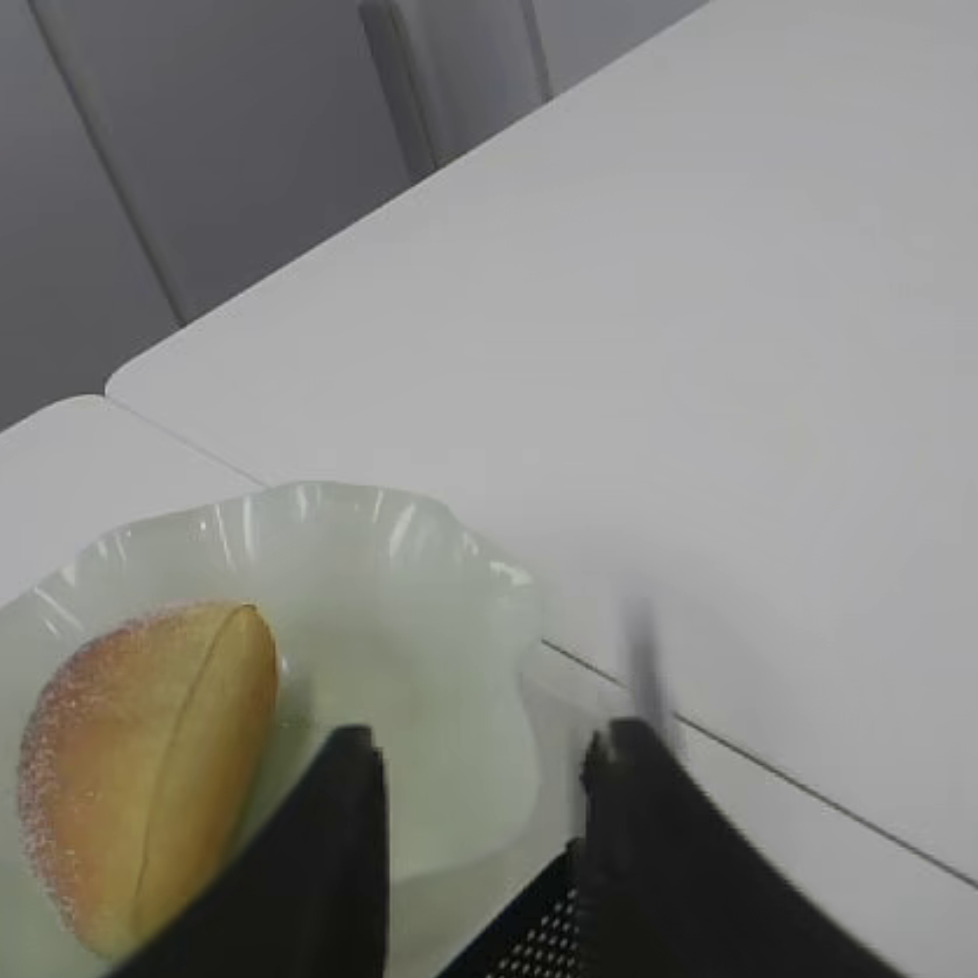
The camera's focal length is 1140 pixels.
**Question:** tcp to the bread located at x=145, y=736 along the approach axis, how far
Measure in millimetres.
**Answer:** Something like 175 millimetres.

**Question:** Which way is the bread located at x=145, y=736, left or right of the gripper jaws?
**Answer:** Left.

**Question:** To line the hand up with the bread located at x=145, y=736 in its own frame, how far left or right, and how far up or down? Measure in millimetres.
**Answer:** Move the gripper 92 millimetres left and 120 millimetres down.

